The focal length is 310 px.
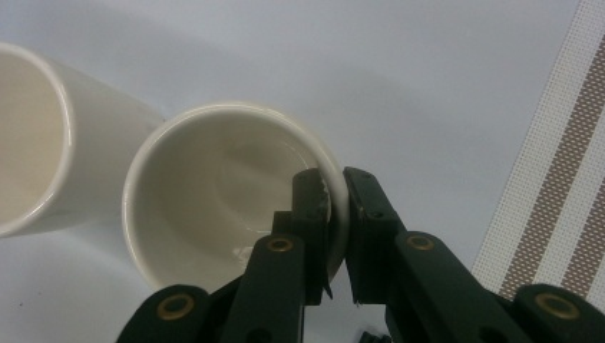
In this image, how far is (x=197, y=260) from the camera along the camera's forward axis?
12.5cm

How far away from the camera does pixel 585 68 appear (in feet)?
0.464

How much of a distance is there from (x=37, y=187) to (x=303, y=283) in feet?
0.410

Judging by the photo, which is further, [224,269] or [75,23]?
[75,23]

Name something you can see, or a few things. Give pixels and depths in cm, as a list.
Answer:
- cup (214,208): 14.7 cm

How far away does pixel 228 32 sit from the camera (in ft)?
0.532

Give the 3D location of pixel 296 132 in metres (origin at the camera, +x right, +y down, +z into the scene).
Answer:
(-0.002, -0.011, 0.091)

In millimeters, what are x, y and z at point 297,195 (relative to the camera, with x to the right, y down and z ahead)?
(-1, 7, 86)

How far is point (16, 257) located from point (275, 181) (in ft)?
0.495

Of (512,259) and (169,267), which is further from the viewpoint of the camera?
(512,259)

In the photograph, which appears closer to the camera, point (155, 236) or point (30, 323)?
point (155, 236)

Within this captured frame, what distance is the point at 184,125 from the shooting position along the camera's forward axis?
95 millimetres

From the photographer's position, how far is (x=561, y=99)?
14.2cm

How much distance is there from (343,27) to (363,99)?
0.038m

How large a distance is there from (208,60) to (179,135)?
0.258 ft

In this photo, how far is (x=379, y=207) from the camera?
3.13 inches

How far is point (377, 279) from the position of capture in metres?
0.077

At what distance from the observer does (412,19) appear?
0.497 ft
